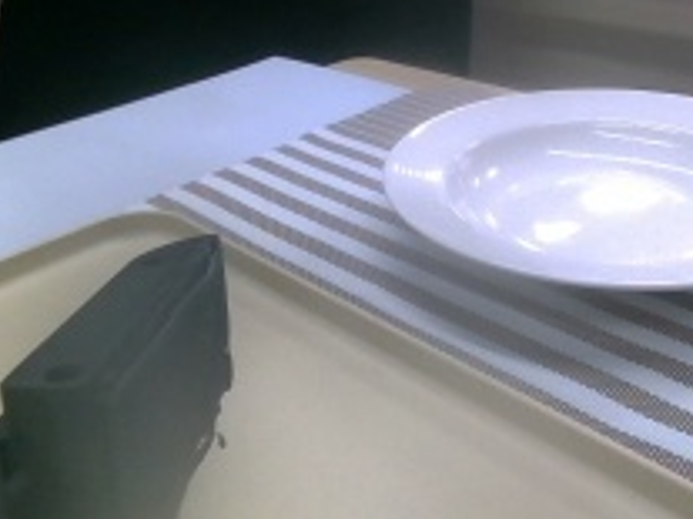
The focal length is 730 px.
What distance is the point at (292, 497) from the camera at in centimetres? A rough figure will do. Reply in plain English. It's roughly 23 centimetres from the lens.
From the camera's point of view, is the point at (490, 145) more than 20 centimetres away? Write 1 for yes and 0 for no. 1
Can you see whether the point at (199, 11) or the tray seen at (390, 497) is farther from the camera? Reply in plain English. The point at (199, 11) is deeper.
